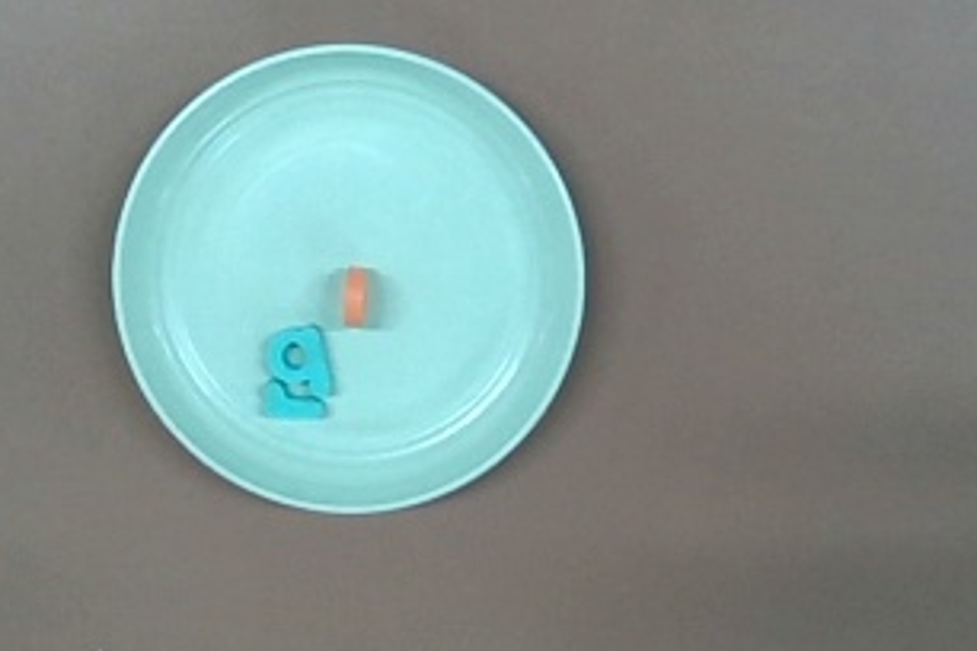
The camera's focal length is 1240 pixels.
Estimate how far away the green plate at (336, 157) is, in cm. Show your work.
Actual size ≈ 19.8 cm
Edges: (113, 279), (582, 279)
Apparent size = 582 - 113 = 469 px
Depth = focal length · actual size / apparent size = 1240 · 19.8 / 469 = 52.3 cm
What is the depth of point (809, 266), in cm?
54.1
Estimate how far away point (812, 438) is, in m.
0.552
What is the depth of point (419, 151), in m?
0.529
